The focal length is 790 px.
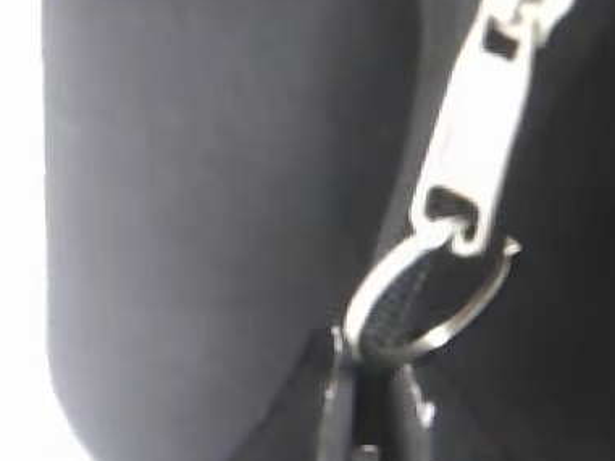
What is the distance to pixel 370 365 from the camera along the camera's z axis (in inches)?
4.25

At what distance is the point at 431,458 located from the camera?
0.274 ft

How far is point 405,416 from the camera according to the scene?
93 mm

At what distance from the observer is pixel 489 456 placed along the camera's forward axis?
0.277 feet

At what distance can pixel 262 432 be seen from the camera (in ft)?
0.294
